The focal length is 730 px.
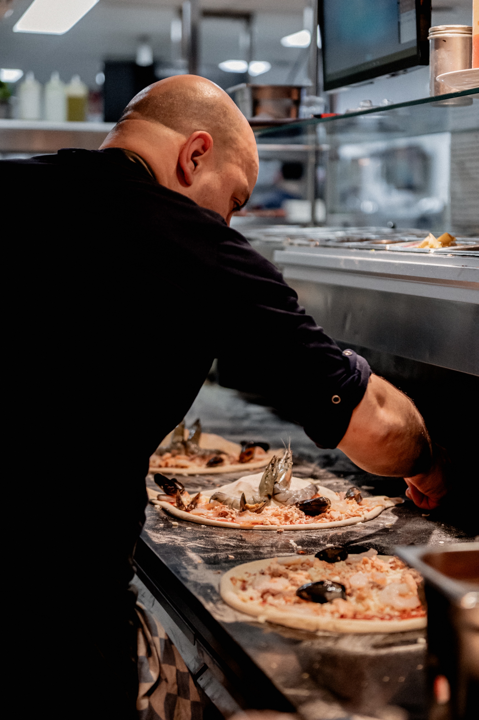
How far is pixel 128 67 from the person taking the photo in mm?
3904

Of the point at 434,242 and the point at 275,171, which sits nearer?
the point at 434,242

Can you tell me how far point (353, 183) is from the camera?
291 cm

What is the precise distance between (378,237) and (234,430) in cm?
76

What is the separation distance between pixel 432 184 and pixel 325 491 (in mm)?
1274

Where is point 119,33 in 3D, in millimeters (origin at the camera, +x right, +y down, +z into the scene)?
(-1098, -2999, 6680)

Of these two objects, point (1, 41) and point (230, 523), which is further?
point (1, 41)

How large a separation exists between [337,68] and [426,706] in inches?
68.2

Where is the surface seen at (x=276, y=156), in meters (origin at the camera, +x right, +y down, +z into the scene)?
(0.17, -0.92, 3.28)

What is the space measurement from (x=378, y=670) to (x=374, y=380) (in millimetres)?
478

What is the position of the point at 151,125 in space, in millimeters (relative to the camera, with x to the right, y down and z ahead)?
(-145, -387, 1199)

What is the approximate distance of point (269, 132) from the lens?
7.51ft

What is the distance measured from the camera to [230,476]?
1875 millimetres

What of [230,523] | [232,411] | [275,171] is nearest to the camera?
[230,523]

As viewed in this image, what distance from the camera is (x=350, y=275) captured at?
68.7 inches

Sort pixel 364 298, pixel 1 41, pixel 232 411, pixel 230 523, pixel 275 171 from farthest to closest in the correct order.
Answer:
1. pixel 275 171
2. pixel 1 41
3. pixel 232 411
4. pixel 364 298
5. pixel 230 523

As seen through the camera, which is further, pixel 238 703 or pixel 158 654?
pixel 158 654

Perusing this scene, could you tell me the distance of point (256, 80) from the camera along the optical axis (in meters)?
8.09

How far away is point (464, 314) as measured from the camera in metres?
1.36

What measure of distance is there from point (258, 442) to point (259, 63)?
6.68m

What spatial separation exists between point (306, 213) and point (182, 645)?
11.9 ft

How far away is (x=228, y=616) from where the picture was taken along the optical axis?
1084 mm

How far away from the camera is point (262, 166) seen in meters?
8.16
